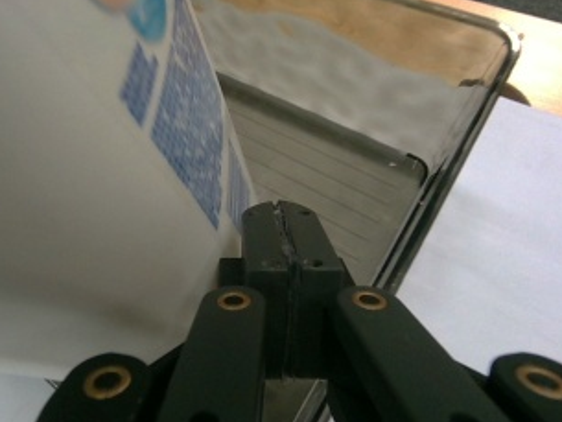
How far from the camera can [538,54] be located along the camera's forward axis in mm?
254

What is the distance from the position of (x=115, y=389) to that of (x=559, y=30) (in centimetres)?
31.4

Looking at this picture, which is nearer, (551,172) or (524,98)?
(551,172)

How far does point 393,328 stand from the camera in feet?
0.22

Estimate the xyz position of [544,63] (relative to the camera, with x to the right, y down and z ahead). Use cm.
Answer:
(15.3, -8.6, 25.0)

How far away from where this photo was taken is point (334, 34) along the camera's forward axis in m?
0.17

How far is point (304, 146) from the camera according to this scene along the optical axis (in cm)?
20.2

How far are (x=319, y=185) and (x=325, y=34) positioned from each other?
6.6 centimetres

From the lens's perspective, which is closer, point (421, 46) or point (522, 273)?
point (421, 46)

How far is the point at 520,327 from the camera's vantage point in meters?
0.17

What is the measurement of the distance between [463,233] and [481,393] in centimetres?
13.8

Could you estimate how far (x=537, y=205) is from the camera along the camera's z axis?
0.616ft

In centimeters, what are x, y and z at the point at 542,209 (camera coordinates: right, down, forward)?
(11.4, -0.1, 18.7)

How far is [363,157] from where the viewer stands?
0.20m

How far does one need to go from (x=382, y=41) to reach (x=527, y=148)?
96mm

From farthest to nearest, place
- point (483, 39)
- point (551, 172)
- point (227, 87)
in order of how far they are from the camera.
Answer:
point (227, 87), point (551, 172), point (483, 39)

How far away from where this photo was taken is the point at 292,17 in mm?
168
